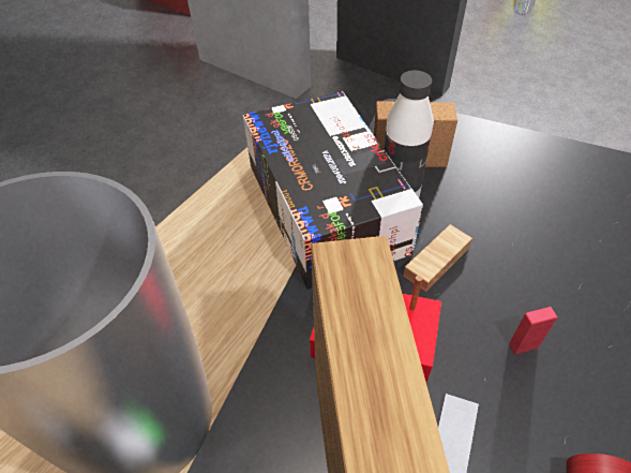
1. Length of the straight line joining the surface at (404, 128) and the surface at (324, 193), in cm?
10.4 cm
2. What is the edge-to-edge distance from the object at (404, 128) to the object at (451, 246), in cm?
5.7 cm
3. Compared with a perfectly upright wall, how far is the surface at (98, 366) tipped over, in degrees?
0 deg
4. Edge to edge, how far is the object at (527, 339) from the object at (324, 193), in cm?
13.4 cm
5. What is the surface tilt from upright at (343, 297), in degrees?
90 deg
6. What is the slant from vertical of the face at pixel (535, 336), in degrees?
0 deg
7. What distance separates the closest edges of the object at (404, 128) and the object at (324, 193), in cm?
0.6 cm
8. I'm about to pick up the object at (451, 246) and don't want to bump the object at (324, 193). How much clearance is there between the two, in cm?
1.0 cm
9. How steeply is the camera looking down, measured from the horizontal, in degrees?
50 deg
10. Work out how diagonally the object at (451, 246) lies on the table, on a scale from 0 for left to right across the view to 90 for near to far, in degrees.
46 deg
